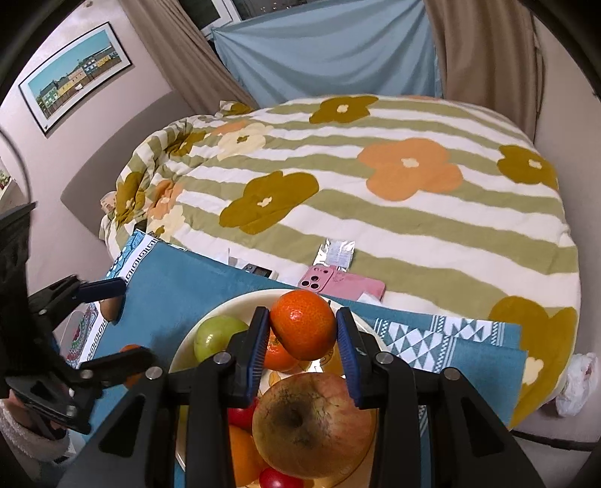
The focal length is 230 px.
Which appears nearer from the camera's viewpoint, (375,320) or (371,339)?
(371,339)

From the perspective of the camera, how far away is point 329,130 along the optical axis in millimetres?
732

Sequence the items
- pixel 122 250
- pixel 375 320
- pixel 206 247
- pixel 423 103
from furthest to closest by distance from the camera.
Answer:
pixel 423 103 > pixel 206 247 > pixel 122 250 > pixel 375 320

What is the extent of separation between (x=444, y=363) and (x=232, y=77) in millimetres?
1751

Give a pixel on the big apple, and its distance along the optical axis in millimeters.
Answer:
(312, 424), 94 millimeters

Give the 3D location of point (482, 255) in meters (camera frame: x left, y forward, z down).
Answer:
(-0.340, 0.333, -0.002)

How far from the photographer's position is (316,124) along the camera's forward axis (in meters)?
0.80

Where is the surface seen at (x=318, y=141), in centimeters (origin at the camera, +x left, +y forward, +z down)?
(-6.1, 70.9, -39.0)

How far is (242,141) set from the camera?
2.912 ft

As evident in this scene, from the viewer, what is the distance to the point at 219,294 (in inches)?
9.94

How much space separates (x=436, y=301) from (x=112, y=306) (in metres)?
0.54

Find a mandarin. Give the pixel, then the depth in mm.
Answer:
(303, 329), 104 mm

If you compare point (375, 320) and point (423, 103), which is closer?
point (375, 320)

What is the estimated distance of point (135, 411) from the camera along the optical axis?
4.5 centimetres

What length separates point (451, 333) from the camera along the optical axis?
159mm

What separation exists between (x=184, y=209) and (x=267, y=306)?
0.76 m

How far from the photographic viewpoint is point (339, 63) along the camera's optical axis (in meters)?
0.93

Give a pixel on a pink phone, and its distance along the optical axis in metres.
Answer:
[340,283], 0.406 metres

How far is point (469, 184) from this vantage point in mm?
429

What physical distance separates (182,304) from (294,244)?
0.28m
